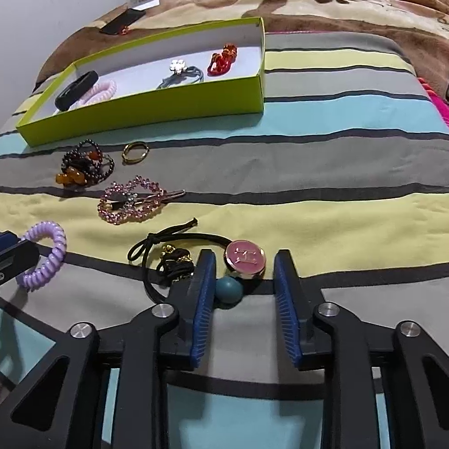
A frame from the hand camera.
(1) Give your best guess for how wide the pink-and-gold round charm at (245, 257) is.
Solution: It's about 1.9 centimetres across.
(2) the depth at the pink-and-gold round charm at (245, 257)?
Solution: Close to 12.5 centimetres.
